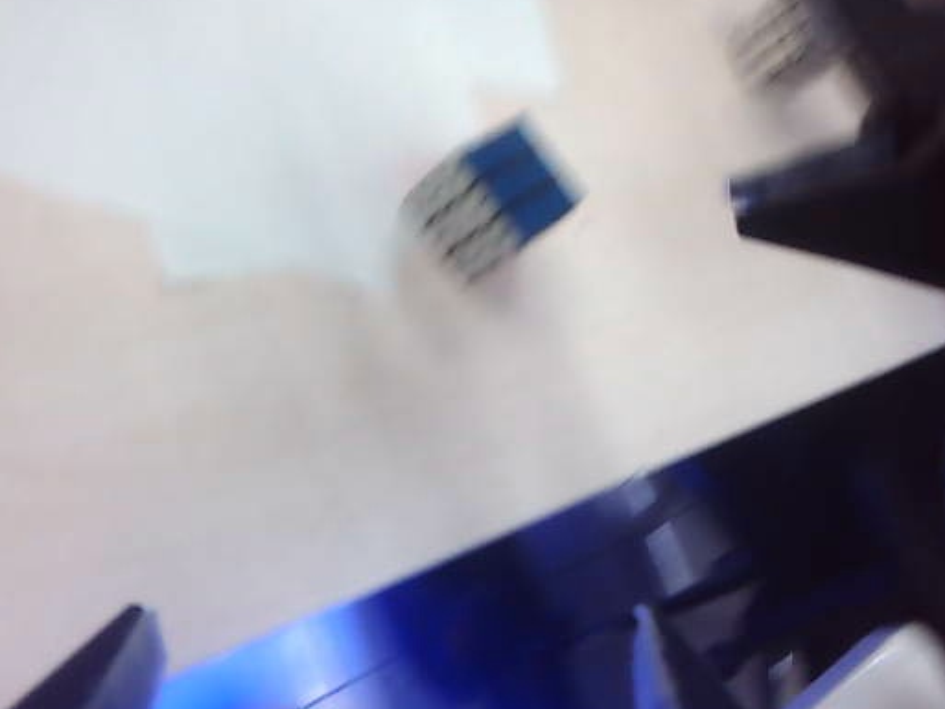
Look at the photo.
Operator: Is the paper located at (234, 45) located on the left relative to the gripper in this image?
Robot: yes
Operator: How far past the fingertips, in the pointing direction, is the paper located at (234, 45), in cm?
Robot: 36.9cm ahead.
